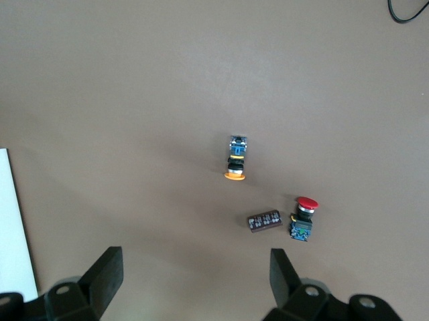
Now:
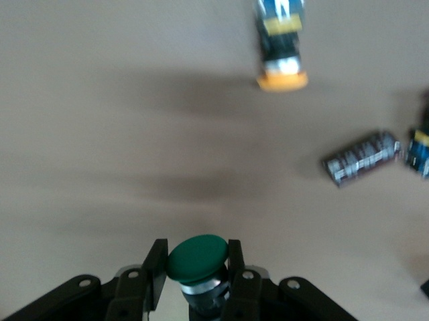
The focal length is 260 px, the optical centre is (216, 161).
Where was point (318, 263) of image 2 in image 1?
[238, 280]
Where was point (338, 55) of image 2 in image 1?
[261, 172]
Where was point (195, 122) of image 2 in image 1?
[193, 182]
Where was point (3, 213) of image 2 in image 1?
[83, 199]
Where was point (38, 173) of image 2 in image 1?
[111, 184]
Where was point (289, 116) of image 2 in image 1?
[236, 192]
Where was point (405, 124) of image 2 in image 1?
[289, 211]
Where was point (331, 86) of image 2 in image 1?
[257, 184]
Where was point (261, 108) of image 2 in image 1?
[224, 184]
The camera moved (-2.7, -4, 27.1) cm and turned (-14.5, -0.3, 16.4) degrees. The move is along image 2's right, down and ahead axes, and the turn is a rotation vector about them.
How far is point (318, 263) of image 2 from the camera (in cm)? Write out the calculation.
In image 1: (238, 280)
Lens distortion: small
With the camera's turn undone = (238, 280) rotated by (14.5, 0.3, -16.4) degrees = (259, 198)
Shift in y = 198 - 263 = -65 px
Pixels from centre = 198 - 161 = 37 px
Depth = (focal length * move down - pixels from centre * move ahead) / shift = (260 * (-4) - 37 * 27.1) / (-65) = (-1040 - 1002.7) / (-65) = -2042.7 / (-65) = 31.4 cm
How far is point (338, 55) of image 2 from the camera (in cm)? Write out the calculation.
In image 1: (261, 172)
Lens distortion: small
With the camera's turn undone = (261, 172) rotated by (14.5, 0.3, -16.4) degrees = (255, 92)
Shift in x = 255 - 338 = -83 px
Pixels from centre = 255 - 216 = 39 px
Depth = (focal length * move right - pixels from centre * move ahead) / shift = (260 * (-2.7) - 39 * 27.1) / (-83) = (-702 - 1056.9) / (-83) = -1758.9 / (-83) = 21.2 cm
